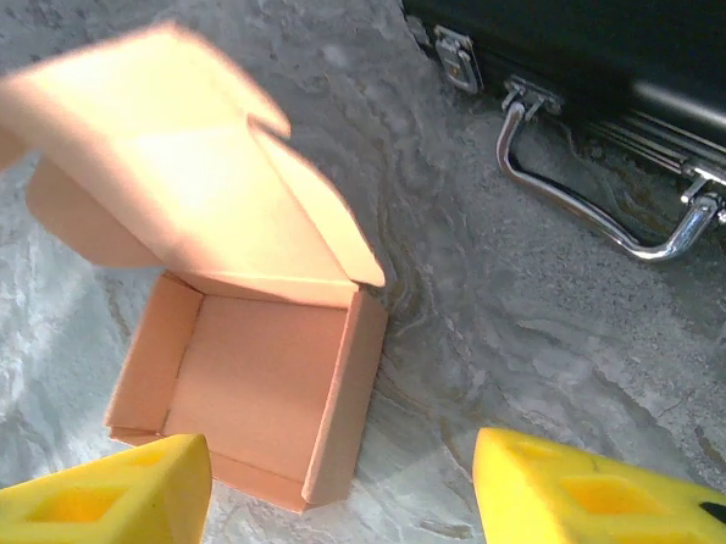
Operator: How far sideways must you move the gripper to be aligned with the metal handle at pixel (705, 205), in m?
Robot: Right: 0.145 metres.
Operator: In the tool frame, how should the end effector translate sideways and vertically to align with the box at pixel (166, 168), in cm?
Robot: Left: 7.8 centimetres and up: 2.3 centimetres.
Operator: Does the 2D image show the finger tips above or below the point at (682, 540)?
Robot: Above.
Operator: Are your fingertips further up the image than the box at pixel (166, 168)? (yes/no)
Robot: No.
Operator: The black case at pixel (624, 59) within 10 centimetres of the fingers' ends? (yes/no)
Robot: No.
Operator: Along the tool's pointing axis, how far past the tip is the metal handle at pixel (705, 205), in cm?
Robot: Roughly 11.0 centimetres.
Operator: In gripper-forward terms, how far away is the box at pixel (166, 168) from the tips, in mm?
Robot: Roughly 146 millimetres.
